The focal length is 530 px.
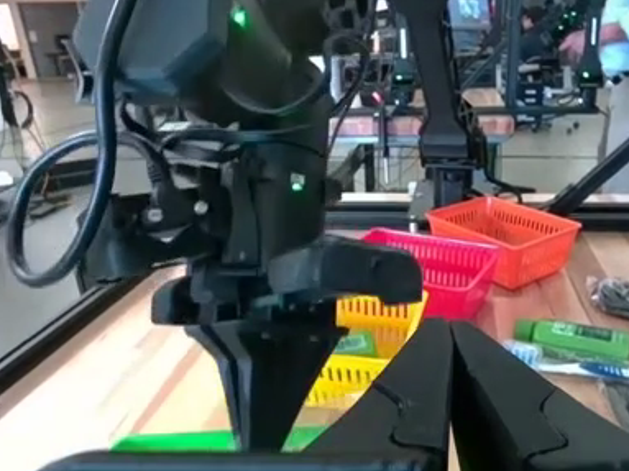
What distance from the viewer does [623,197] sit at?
0.740 meters

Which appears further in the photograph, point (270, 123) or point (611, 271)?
point (611, 271)

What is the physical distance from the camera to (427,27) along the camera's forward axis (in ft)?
1.790

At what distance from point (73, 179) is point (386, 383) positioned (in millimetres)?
4612

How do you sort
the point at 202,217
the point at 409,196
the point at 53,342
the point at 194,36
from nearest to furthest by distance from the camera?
the point at 194,36
the point at 202,217
the point at 53,342
the point at 409,196

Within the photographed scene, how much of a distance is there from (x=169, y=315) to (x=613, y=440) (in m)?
0.270

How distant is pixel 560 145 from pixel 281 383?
373.4 cm

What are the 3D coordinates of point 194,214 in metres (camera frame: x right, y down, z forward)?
(-0.049, -0.009, 0.236)

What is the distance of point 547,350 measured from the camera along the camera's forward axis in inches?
16.56

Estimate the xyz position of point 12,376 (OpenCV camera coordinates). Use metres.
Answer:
(-0.252, 0.120, 0.487)

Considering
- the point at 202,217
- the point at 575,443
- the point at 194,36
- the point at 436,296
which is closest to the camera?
the point at 575,443

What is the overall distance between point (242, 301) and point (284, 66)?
0.109 metres

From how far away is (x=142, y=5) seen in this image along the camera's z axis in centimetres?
21.5

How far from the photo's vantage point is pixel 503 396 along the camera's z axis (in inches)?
2.67

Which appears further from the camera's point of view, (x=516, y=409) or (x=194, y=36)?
(x=194, y=36)

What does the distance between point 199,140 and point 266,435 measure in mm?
135

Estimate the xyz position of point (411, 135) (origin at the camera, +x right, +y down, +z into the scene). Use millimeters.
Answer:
(331, -339, 1790)

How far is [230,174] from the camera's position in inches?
9.62

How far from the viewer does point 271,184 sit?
24.9cm

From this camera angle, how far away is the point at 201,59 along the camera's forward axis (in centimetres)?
20.7

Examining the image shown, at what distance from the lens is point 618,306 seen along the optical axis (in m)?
0.478

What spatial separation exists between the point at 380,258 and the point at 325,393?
227 millimetres

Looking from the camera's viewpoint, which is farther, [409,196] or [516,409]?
[409,196]
